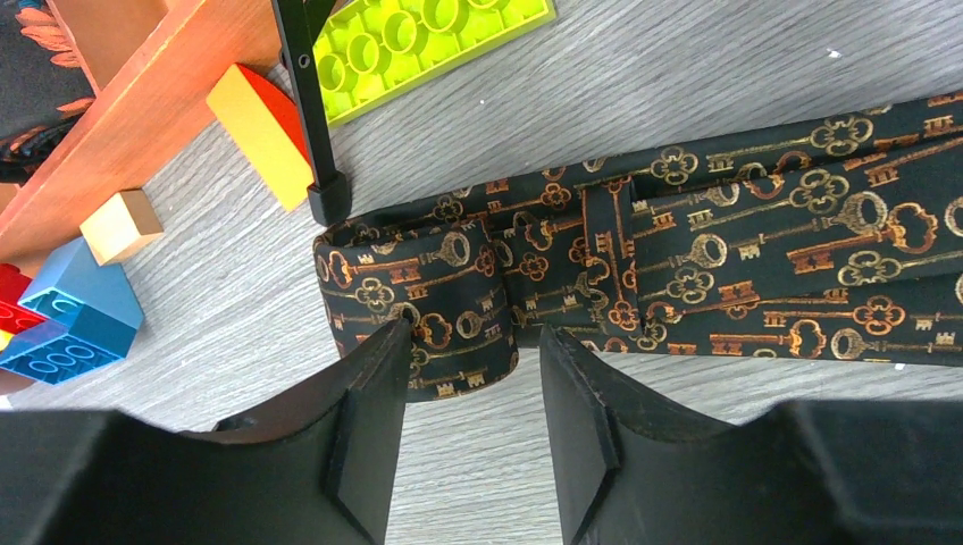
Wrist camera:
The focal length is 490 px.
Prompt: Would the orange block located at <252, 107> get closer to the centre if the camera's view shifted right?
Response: no

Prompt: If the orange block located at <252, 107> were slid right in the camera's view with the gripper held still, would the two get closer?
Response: yes

